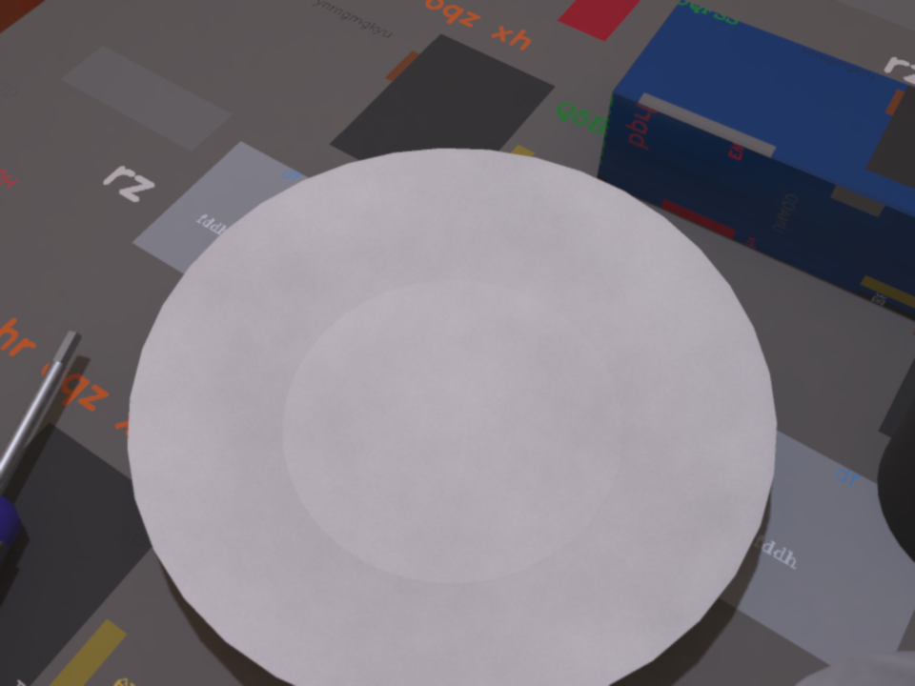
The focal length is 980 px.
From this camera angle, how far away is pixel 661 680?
0.745 feet

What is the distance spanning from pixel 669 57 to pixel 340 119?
0.108 metres

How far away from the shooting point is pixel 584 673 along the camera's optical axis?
208 mm

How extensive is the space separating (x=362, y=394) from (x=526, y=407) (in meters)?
0.044

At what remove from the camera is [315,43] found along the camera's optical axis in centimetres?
34.2

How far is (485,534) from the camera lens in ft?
0.793

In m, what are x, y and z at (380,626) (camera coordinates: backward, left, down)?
(-0.222, 0.017, 0.064)

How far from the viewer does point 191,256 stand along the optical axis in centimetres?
29.2

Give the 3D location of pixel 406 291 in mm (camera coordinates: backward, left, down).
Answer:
(-281, 15, -15)

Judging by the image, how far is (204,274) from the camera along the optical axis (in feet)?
0.864

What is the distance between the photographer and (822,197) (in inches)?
10.40

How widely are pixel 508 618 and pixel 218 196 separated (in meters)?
0.160

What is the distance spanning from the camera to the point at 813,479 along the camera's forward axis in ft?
0.833

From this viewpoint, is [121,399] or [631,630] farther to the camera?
[121,399]

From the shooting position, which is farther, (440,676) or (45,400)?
(45,400)

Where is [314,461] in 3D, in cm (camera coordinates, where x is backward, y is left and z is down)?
(-25.2, 3.7, 3.1)

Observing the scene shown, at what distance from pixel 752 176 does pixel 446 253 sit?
0.088 meters

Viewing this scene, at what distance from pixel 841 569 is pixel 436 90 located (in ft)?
0.640

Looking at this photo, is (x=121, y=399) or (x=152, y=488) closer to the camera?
(x=152, y=488)

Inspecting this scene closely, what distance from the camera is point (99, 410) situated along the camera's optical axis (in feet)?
0.868

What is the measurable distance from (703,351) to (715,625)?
0.069m
